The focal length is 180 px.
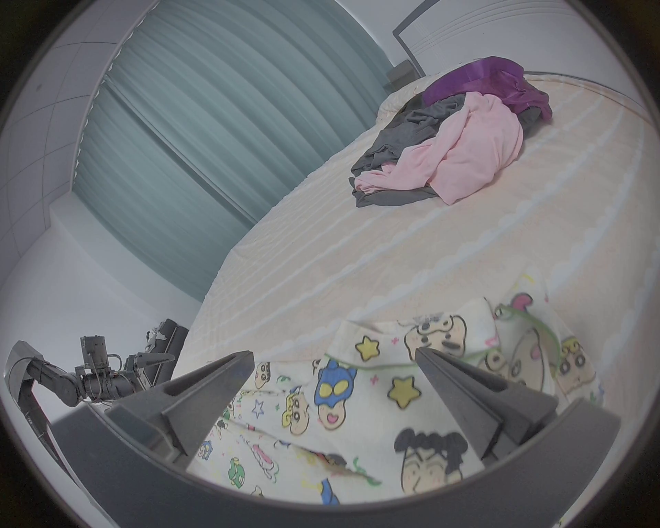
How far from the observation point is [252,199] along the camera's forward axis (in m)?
1.424

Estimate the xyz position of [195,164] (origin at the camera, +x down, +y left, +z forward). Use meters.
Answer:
(-0.845, 1.127, 1.151)

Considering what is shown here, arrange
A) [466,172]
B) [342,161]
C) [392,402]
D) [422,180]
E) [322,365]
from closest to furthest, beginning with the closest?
[392,402] → [322,365] → [466,172] → [422,180] → [342,161]

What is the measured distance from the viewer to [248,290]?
0.505m

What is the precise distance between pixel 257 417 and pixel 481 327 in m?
0.246

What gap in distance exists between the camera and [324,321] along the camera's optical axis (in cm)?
23.0

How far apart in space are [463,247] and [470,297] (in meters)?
0.058

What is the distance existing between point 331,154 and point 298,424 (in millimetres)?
1521

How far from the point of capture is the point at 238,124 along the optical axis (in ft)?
3.407

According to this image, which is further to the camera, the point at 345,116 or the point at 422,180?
the point at 345,116

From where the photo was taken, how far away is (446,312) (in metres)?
0.137

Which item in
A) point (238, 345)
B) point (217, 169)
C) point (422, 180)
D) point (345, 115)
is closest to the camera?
point (422, 180)

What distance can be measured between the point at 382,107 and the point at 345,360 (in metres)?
1.244

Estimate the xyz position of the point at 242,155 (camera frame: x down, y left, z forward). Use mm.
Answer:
(-867, 692, 1188)

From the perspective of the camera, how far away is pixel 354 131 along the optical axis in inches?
45.77

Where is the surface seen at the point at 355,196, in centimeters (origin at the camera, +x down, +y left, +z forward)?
(-15.5, -6.0, 38.9)

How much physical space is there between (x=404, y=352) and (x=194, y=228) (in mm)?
2010

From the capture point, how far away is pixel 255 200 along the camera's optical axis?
1.434 m

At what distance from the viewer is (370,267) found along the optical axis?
23.5cm

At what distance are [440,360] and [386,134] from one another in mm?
408

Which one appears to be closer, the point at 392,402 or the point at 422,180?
the point at 392,402

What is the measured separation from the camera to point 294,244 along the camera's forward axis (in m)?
0.471

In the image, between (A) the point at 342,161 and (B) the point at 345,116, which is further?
(B) the point at 345,116
